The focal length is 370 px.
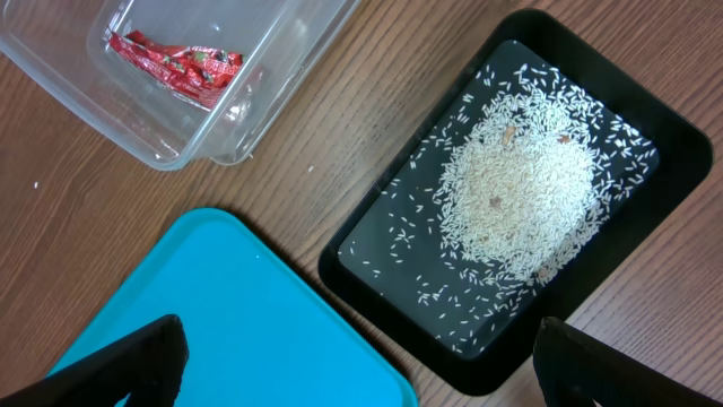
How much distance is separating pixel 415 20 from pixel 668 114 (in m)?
0.208

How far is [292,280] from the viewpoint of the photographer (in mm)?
357

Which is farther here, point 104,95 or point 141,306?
point 141,306

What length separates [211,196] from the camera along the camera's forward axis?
360 mm

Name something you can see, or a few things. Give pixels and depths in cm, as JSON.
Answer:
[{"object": "red wrapper", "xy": [175, 62], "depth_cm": 31.4}, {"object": "black tray", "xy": [373, 244], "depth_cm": 34.4}, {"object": "teal serving tray", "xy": [226, 317], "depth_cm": 37.3}]

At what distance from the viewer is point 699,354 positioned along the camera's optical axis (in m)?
0.321

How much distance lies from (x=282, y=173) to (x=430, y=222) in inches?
5.73

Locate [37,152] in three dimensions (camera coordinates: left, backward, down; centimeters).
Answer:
(33.4, -37.8, -5.2)

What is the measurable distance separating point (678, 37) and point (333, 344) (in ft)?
1.305

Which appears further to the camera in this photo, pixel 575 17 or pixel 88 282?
pixel 88 282

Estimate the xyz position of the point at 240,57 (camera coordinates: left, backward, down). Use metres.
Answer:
(0.105, -0.324, -0.129)

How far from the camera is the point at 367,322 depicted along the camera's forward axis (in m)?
0.355

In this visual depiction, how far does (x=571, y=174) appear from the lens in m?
0.314

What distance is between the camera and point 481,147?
0.320 metres

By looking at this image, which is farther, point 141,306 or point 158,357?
point 141,306

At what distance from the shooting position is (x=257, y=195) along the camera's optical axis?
1.162 feet

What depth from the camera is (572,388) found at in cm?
8.0

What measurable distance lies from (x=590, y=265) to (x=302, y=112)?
11.27 inches
